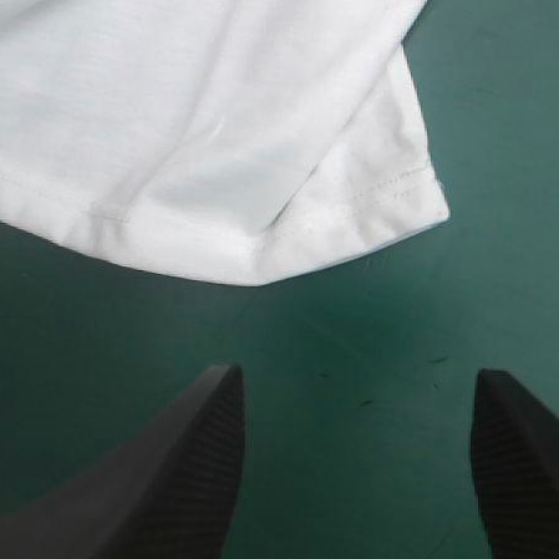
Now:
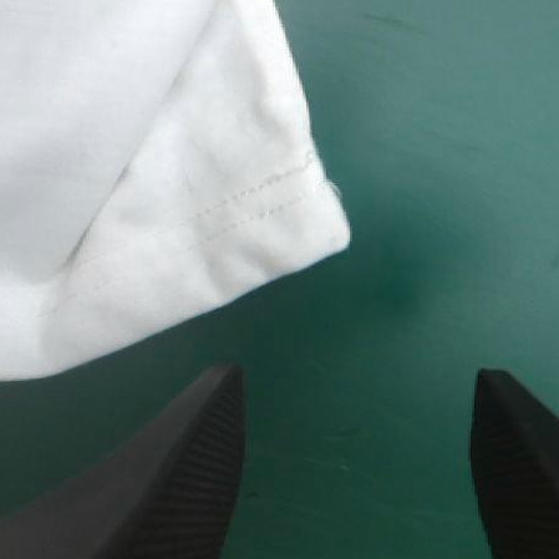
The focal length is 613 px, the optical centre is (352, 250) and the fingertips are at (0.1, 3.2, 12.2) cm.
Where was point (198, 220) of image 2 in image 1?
[354, 200]
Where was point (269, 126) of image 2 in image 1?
[403, 144]
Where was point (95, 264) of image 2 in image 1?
[292, 221]
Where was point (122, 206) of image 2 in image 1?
[311, 188]
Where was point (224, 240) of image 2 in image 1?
[371, 212]
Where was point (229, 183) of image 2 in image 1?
[376, 177]
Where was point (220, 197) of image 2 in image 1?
[370, 186]
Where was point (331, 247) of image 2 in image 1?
[438, 218]
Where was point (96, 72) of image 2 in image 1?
[311, 108]
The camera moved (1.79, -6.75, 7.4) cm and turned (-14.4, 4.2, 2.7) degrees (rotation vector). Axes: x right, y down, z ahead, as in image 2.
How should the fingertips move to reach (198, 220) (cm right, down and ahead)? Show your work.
In image 1: (354, 200)
Lens distortion: small
Without the rotation = (354, 200) rotated by (14.4, -4.2, -2.7) degrees = (301, 39)
Parallax in y = 39 - 220 = -181 px
Pixels from centre = 39 - 250 = -211 px
Depth = (focal length × move down - pixels from centre × move ahead) / parallax = (613 × (-6.75) - (-211) × 7.4) / (-181) = (-4137.75 - (-1561.4)) / (-181) = -2576.35 / (-181) = 14.2 cm
Right of the camera = (x - centre x) × depth / focal length = (198 - 352) × 14.2 / 613 = -3.6 cm
Down from the camera = (y - centre y) × depth / focal length = (220 - 250) × 14.2 / 613 = -0.7 cm
Offset = (right, down, depth) - fingertips = (-3.6, -0.7, 14.2) - (0.1, 3.2, 12.2) = (-3.7, -3.9, 2.0) cm
Would closing now pinch that exact spot? no
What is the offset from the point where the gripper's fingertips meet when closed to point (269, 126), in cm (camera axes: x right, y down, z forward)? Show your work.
In image 1: (403, 144)
Lens distortion: small
Without the rotation = (403, 144) rotated by (14.4, -4.2, -2.7) degrees = (351, -26)
Parallax in y = -26 - 126 = -152 px
Pixels from centre = -26 - 250 = -276 px
Depth = (focal length × move down - pixels from centre × move ahead) / parallax = (613 × (-6.75) - (-276) × 7.4) / (-152) = (-4137.75 - (-2042.4)) / (-152) = -2095.35 / (-152) = 13.8 cm
Right of the camera = (x - centre x) × depth / focal length = (269 - 352) × 13.8 / 613 = -1.9 cm
Down from the camera = (y - centre y) × depth / focal length = (126 - 250) × 13.8 / 613 = -2.8 cm
Offset = (right, down, depth) - fingertips = (-1.9, -2.8, 13.8) - (0.1, 3.2, 12.2) = (-2.0, -6.0, 1.6) cm
Would closing now pinch that exact spot? no
